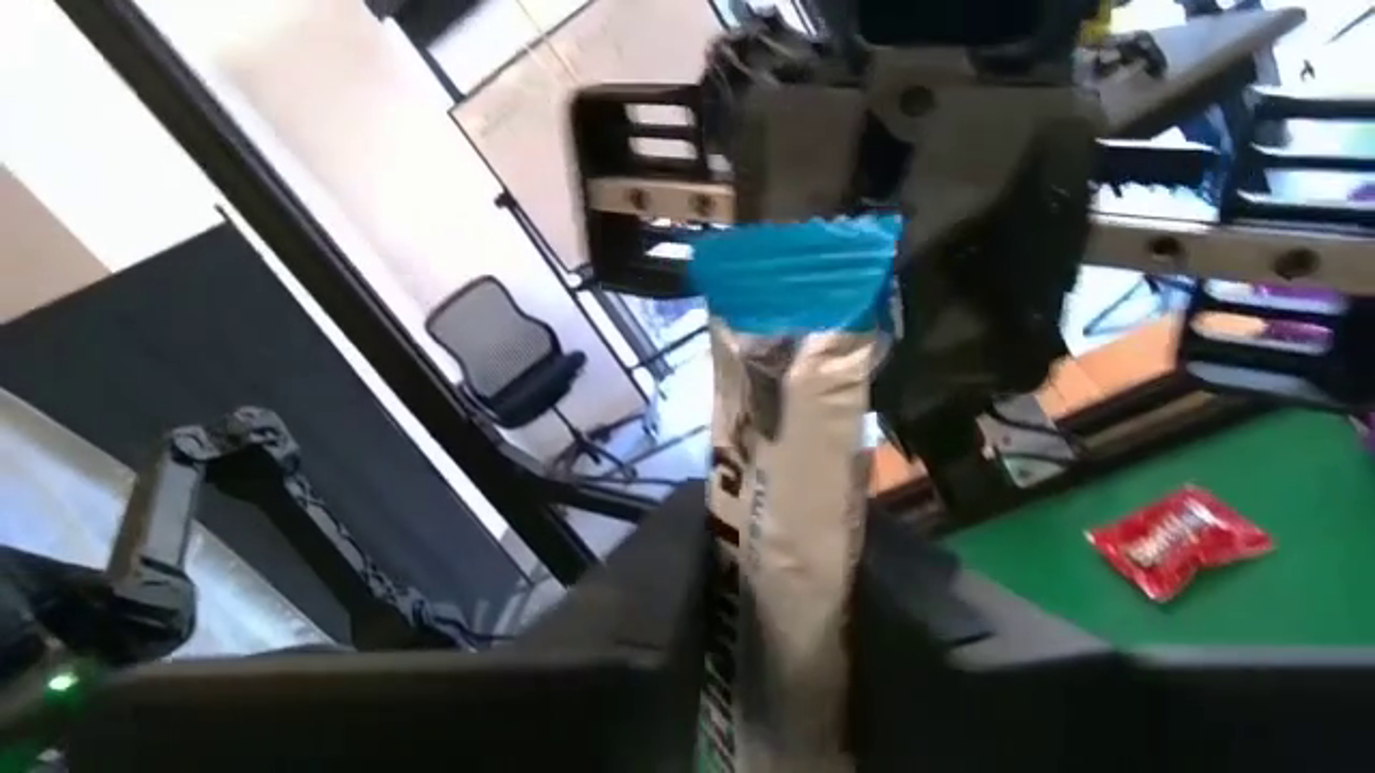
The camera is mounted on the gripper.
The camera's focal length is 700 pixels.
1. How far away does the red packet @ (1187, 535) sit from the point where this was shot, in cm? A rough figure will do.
Depth: 46 centimeters.
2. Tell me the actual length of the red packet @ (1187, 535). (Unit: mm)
I'd guess 84 millimeters.
